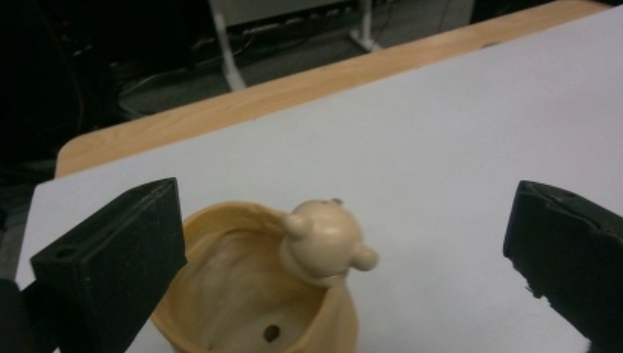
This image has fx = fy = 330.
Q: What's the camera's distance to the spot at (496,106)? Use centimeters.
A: 32.2
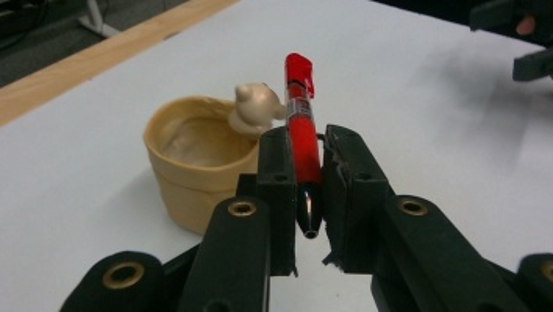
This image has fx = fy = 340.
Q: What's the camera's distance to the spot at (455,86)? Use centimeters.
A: 39.3
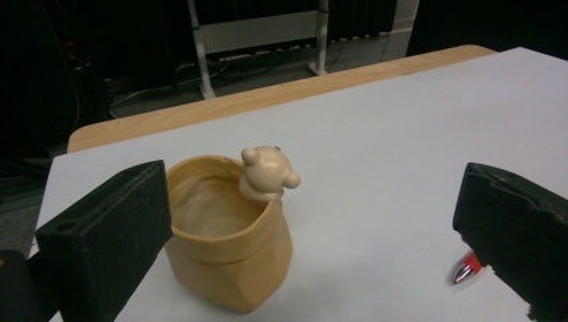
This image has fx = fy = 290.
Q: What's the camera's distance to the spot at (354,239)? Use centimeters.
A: 23.8
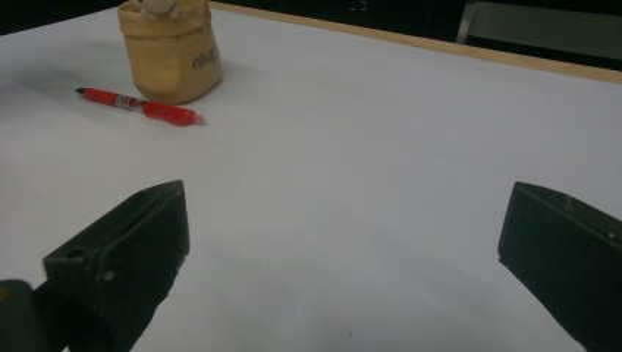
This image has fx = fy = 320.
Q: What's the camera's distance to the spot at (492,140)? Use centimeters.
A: 24.6
